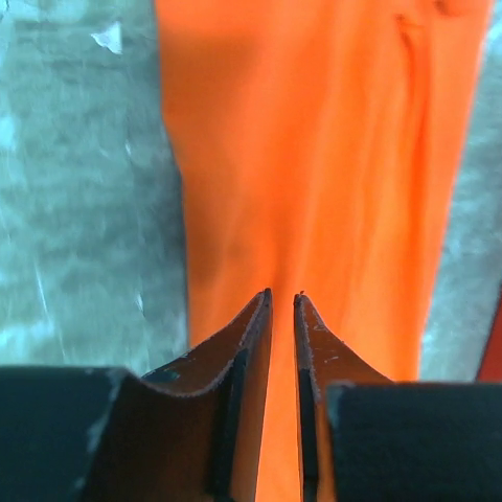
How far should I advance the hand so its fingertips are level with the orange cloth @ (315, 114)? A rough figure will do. About 0.09 m.
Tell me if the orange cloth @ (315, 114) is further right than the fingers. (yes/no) Yes.
